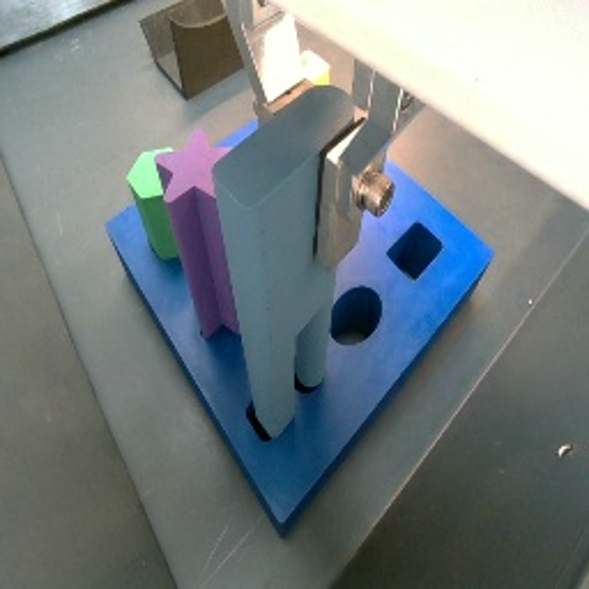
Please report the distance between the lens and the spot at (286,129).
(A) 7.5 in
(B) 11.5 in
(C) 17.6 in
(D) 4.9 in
(D)
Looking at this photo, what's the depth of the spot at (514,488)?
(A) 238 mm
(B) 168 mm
(B)
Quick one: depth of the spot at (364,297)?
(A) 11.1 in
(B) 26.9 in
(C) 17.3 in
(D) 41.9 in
(A)
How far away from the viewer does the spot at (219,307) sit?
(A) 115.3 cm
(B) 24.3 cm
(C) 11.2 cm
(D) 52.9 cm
(B)
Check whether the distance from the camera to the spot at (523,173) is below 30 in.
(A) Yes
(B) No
(A)
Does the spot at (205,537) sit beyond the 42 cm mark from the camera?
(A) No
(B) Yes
(A)
